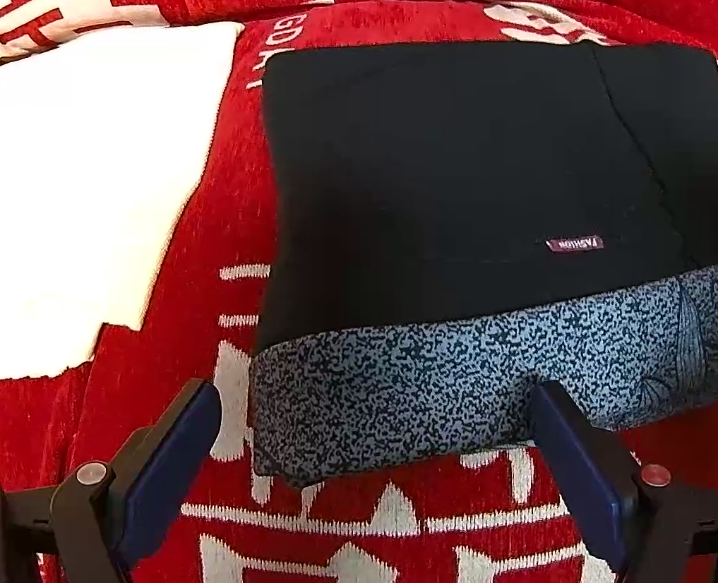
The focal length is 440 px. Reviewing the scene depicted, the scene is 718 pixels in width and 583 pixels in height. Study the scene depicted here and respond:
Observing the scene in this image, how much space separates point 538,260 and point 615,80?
4.75 inches

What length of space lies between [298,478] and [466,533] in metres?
0.084

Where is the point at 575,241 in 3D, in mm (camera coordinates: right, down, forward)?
(74, -16, 135)

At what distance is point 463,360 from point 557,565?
11.5cm

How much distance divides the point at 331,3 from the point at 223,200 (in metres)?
0.255

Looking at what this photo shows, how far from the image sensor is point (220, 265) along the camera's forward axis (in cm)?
20.6

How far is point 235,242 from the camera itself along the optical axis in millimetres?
212

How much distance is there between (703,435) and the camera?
0.151 meters

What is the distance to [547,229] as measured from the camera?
138 millimetres

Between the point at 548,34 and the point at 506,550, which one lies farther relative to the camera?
the point at 548,34

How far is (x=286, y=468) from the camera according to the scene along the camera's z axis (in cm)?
11.1

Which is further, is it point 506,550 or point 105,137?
point 105,137

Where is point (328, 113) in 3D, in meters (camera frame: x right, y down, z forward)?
(-0.013, -0.074, 0.170)

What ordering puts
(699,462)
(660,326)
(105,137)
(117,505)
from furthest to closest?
(105,137)
(699,462)
(660,326)
(117,505)

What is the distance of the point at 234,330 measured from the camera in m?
0.190

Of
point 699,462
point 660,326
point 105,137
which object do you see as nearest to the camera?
point 660,326

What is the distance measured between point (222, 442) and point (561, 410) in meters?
0.136

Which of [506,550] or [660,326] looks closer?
[660,326]

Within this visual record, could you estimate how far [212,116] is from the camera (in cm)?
27.0

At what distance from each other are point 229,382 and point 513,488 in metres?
0.127

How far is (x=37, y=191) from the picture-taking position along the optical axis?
0.788 feet

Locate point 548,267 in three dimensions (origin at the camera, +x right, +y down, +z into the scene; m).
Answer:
(0.060, -0.007, 0.128)

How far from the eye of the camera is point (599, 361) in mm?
111
